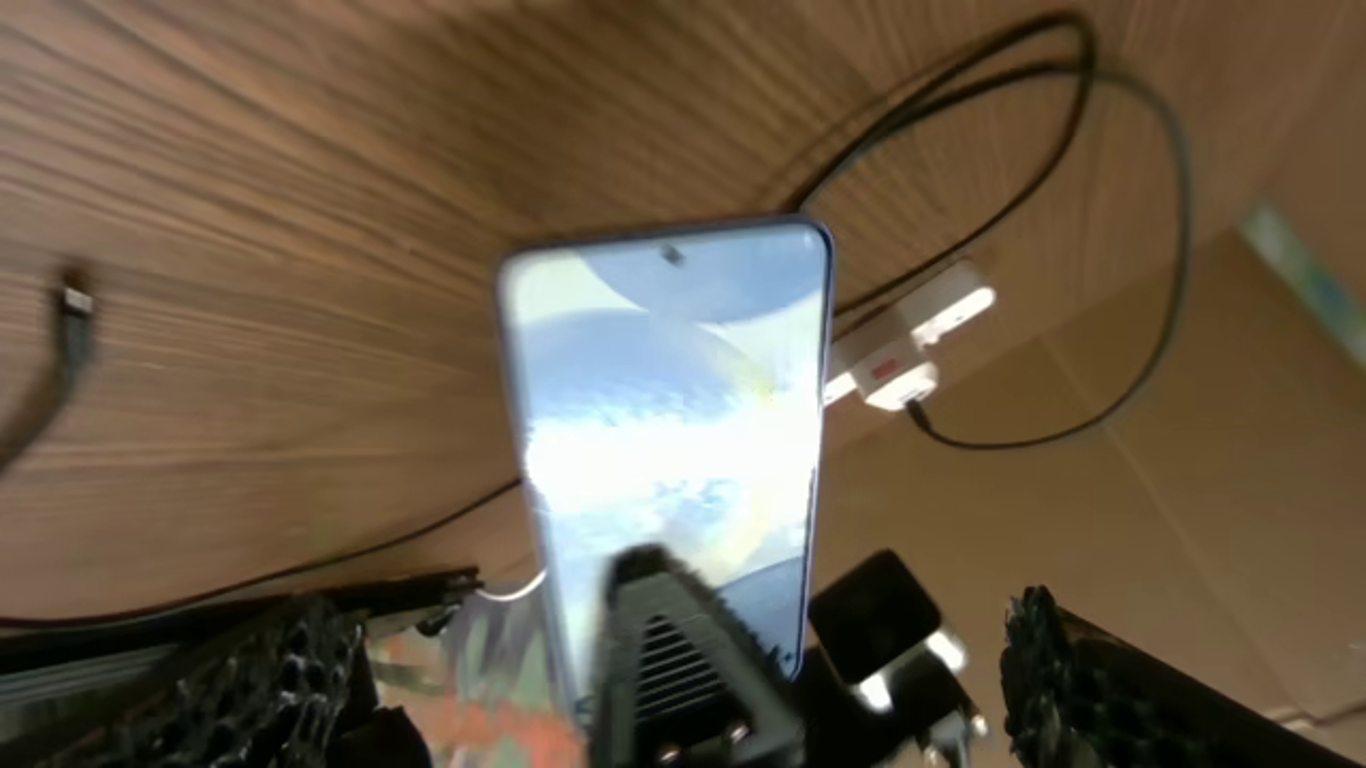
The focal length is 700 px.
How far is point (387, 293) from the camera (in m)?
0.24
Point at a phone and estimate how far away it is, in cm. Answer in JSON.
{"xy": [666, 323], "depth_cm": 14.7}
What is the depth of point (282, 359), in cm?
24.7
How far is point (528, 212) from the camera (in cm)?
23.3
